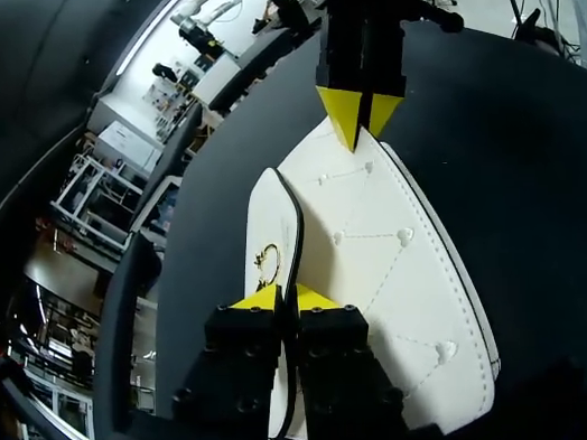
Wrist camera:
<question>Checking: how far is the spot at pixel 471,162 from my camera right now, in centimeters? Reply in plain English.</question>
<answer>Approximately 13.4 centimeters.</answer>
<question>Guess how far the spot at pixel 475,261 is from the lens. Answer in centimeters. Reply in plain English.</question>
<answer>Roughly 11.0 centimeters from the viewpoint.</answer>
<question>Tell me whether the spot at pixel 473,222 is closer to the camera than the spot at pixel 226,267. (yes/no)</question>
<answer>Yes.</answer>
<question>Give the 3D distance separating the spot at pixel 278,92 and the spot at pixel 471,162. Answer in centimeters. Reply in plain English.</question>
<answer>Approximately 45.3 centimeters.</answer>
